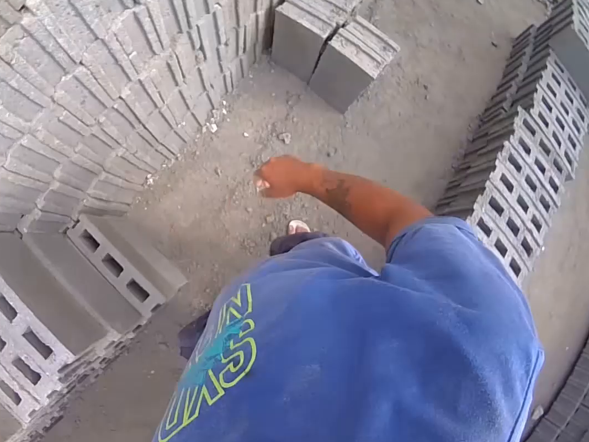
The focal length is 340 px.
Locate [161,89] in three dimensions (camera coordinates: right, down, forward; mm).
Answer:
(-384, -396, 902)

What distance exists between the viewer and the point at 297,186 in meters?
0.574

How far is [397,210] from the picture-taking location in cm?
40.5

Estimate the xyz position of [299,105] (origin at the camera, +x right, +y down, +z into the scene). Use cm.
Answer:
(3.3, -50.0, 143.3)

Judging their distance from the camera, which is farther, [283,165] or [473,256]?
[283,165]

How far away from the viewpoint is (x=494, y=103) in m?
1.432

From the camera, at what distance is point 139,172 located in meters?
1.230

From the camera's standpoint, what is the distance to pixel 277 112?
1.410m

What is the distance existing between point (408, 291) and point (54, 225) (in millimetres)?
1058

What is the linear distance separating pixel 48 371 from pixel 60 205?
20.43 inches

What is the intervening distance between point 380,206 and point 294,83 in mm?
1164

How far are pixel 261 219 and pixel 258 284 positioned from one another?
1.032 meters

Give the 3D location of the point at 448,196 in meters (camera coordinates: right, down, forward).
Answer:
(0.672, -0.094, 1.354)

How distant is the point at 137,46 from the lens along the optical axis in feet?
2.240

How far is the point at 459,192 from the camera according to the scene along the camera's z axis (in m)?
1.258

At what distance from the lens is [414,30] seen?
1.457m

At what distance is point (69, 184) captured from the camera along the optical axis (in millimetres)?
820

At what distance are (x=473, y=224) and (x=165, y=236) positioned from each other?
46.84 inches

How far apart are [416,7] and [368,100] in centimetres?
66.3
